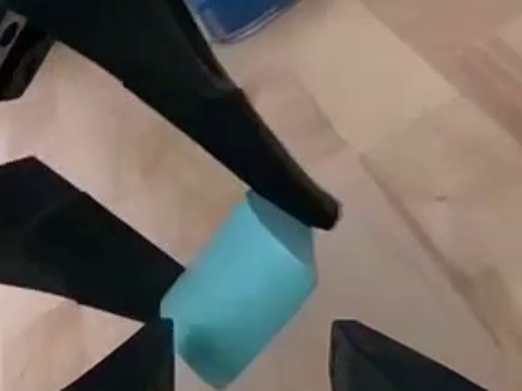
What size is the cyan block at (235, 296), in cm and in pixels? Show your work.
Physical size ≈ 3.5 cm
Edge pixels: (184, 359), (297, 222)
Size in the image = √((297 - 184)² + (359 - 222)²) = 178 px
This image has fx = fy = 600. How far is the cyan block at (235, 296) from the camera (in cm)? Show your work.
Depth = focal length · physical size / size in the image = 600 · 3.5 / 178 = 11.8 cm
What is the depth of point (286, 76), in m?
0.304
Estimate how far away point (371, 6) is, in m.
0.302
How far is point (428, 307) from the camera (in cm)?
19.2
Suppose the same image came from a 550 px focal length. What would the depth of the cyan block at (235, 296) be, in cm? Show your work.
Depth = focal length · physical size / size in the image = 550 · 3.5 / 178 = 10.8 cm
